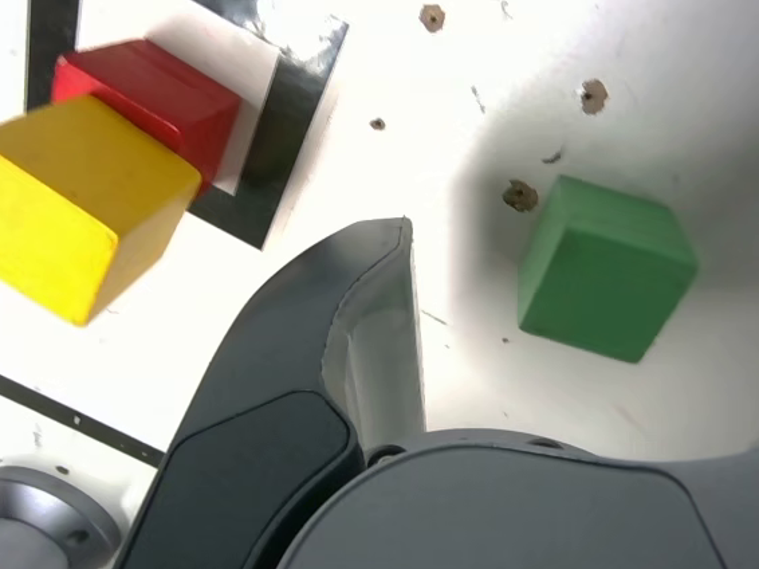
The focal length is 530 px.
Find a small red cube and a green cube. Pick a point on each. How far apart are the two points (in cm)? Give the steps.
Small red cube: pixel (153, 95), depth ≈ 15.8 cm
Green cube: pixel (600, 266), depth ≈ 14.9 cm
Offset in the image plane ≈ 14.2 cm
Depth offset = 15.8 - 14.9 = 0.9 cm
Total distance = sqrt(offset in the image plane^2 + depth offset^2) = sqrt(14.2^2 + 0.9^2) = 14.2 cm
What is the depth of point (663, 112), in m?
0.162
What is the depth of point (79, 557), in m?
0.361
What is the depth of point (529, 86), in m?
0.166
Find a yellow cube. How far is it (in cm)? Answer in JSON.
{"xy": [77, 205], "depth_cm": 12.4}
